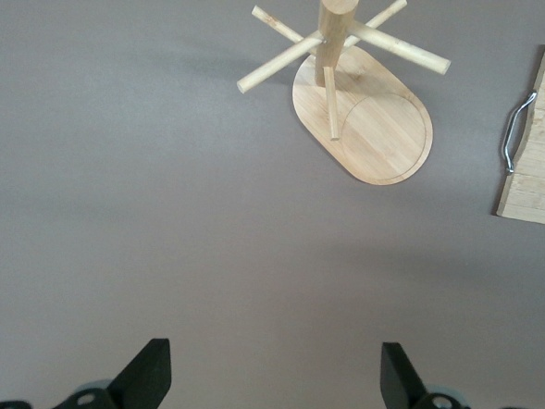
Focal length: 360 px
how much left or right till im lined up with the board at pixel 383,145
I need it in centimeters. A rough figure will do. Close to 13 centimeters right.
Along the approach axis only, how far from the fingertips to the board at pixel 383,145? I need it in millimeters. That'd be 367 millimeters.
